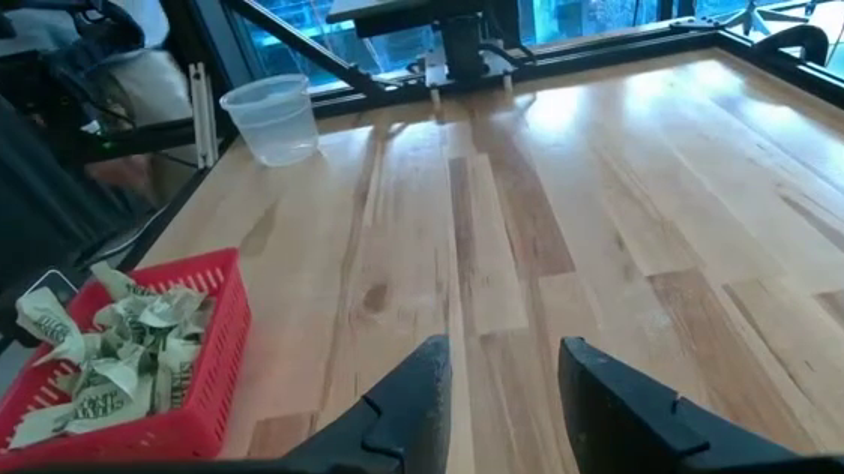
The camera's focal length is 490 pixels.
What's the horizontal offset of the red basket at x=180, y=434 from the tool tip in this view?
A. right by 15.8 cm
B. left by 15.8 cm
B
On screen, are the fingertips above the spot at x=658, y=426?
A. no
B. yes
B
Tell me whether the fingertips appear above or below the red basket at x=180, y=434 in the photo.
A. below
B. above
B
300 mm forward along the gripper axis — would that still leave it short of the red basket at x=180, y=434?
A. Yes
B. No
B
